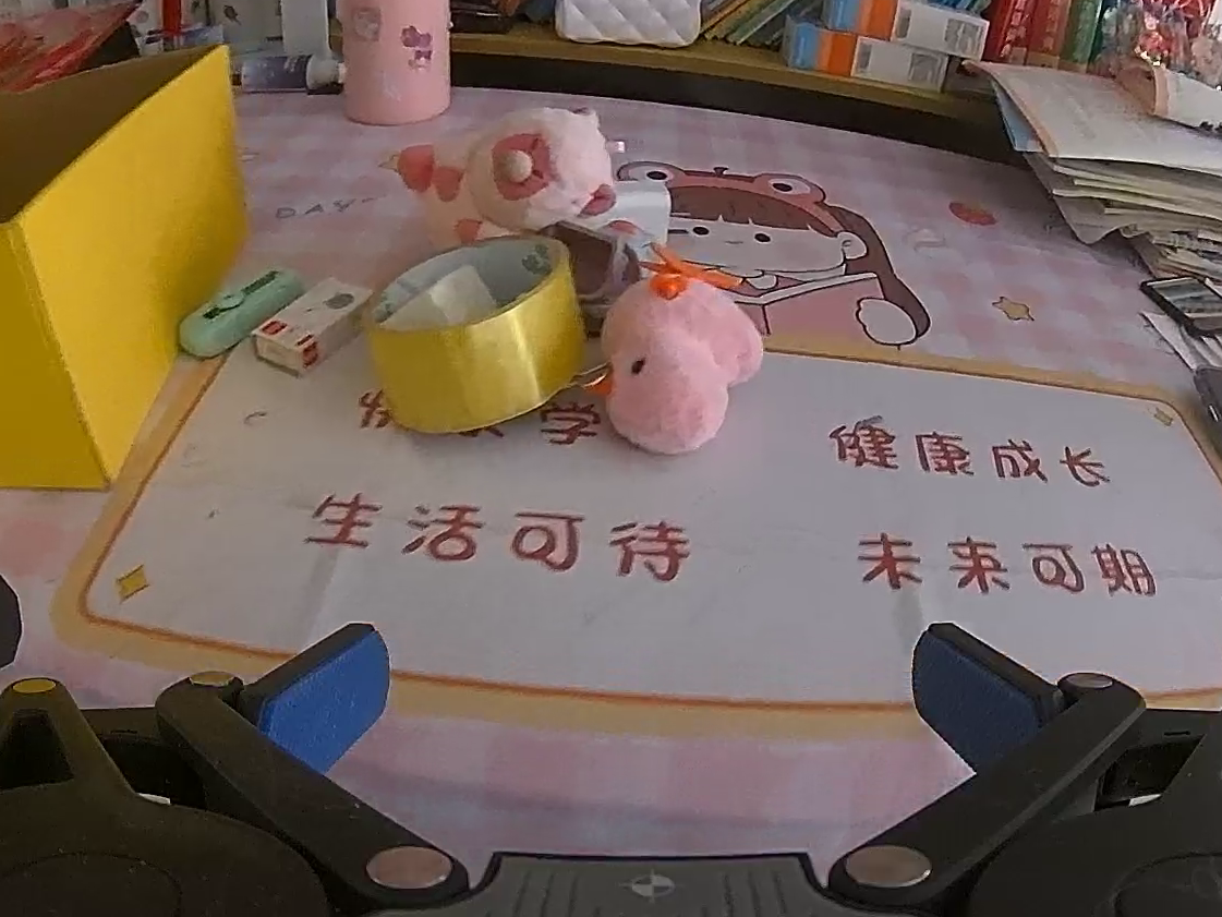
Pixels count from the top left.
Do you see a mint-green case anywhere? Reply YES or NO.
YES.
At which pixel can you see the open yellow cardboard box, and how far away, in mm? If something is missing from the image, reply "NOT_FOUND".
(1, 303), 213 millimetres
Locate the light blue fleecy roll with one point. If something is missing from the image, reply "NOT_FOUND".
NOT_FOUND
Locate the gold tape roll with one point. If something is missing from the image, reply "NOT_FOUND".
(481, 352)
